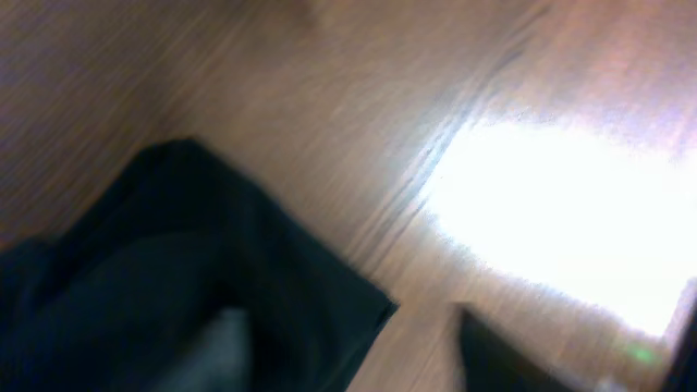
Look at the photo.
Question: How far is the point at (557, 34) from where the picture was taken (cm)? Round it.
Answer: Somewhere near 30 centimeters.

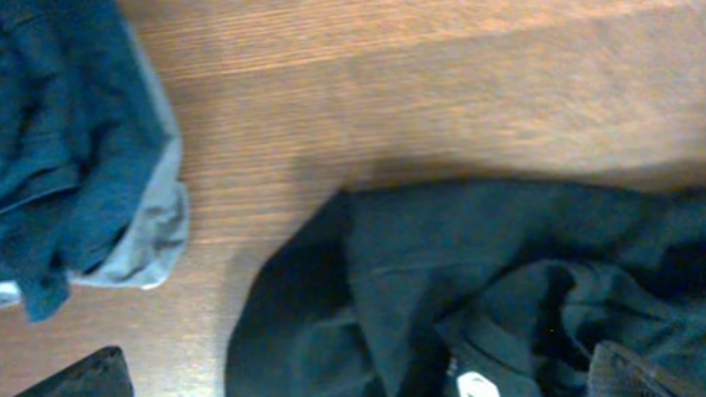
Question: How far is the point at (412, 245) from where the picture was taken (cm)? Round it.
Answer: Somewhere near 27 centimeters.

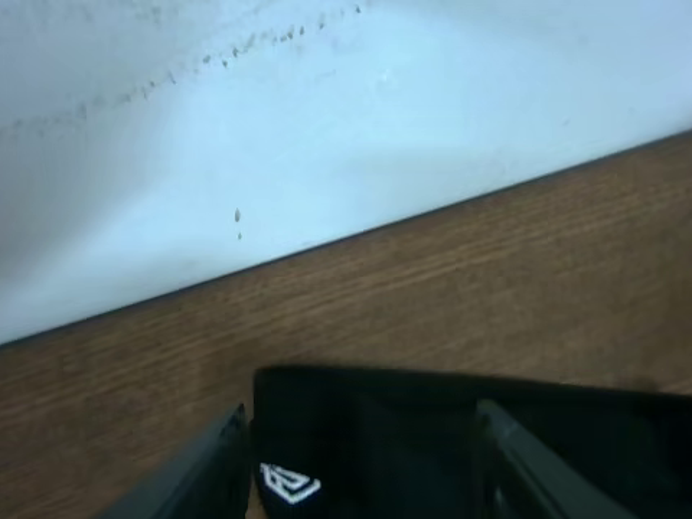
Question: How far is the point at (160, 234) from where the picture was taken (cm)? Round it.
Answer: Somewhere near 14 centimeters.

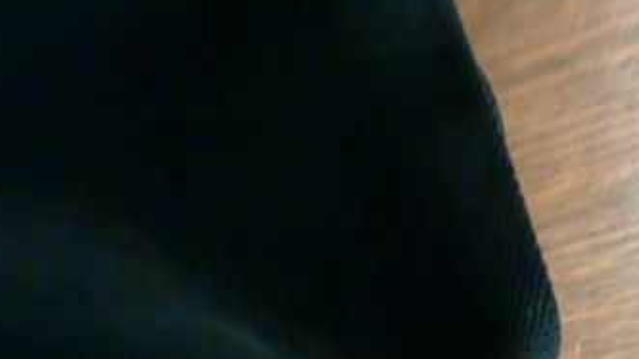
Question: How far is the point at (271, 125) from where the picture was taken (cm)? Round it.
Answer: Somewhere near 11 centimeters.

